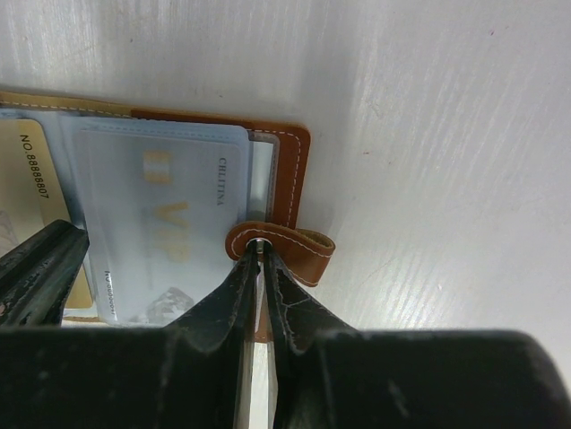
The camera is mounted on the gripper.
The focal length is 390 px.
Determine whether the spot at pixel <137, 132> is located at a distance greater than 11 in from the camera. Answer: no
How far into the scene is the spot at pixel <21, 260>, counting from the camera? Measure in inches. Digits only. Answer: 4.5
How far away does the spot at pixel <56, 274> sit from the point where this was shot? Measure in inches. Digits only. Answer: 4.8
